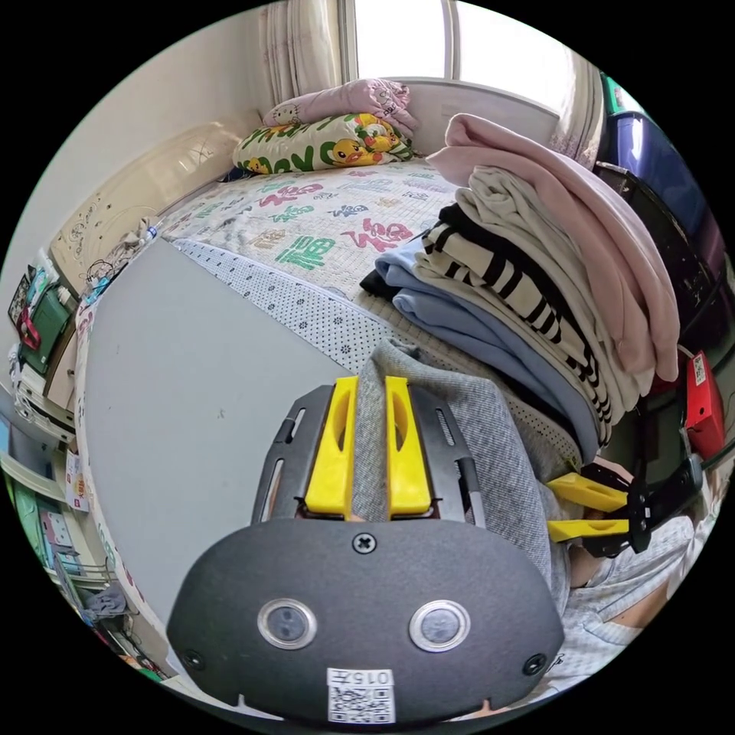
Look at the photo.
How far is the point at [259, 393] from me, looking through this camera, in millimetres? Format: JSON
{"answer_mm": 332}
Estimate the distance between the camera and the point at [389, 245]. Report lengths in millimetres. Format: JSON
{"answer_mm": 551}
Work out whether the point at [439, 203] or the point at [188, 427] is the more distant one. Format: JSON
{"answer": "point at [439, 203]"}
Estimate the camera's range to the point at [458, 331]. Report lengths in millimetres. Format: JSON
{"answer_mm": 378}
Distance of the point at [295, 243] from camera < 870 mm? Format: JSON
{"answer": true}
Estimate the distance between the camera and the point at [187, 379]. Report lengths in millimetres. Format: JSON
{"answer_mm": 359}
